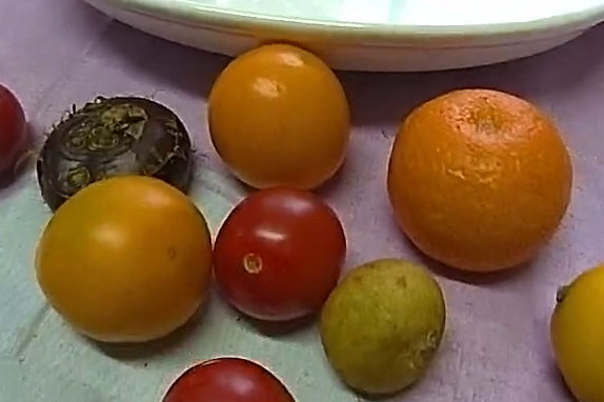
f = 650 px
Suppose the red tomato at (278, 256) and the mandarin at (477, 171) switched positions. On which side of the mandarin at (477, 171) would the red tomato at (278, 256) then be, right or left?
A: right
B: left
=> A
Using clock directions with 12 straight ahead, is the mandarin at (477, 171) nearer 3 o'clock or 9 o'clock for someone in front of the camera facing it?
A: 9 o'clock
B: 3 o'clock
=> A
